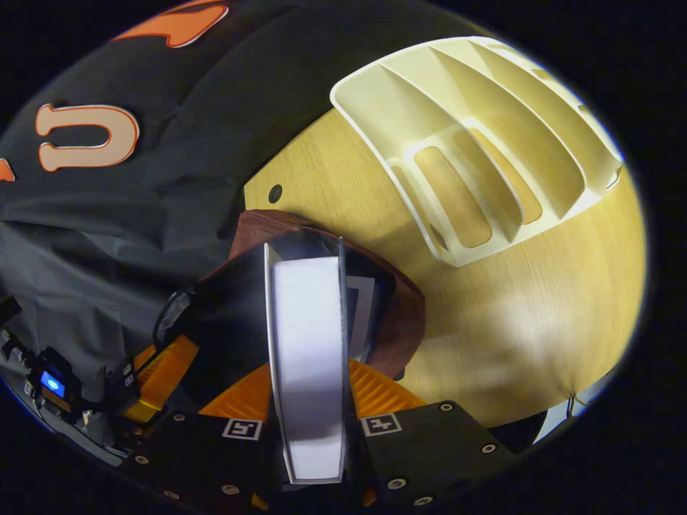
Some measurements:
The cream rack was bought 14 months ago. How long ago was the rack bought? 14 months ago
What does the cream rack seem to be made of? It seems to be made of plastic.
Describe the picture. A gripper with orange fingers holds a dark-covered, white-edged object like a book above a table with a cream divided rack, some maroon fabric and a large black cloth with orange-edged lettering.
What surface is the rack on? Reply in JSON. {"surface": "light wood-look tabletop"}
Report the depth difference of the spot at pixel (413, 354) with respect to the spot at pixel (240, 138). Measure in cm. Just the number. -13.0
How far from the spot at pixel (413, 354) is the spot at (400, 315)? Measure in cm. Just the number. 8.0
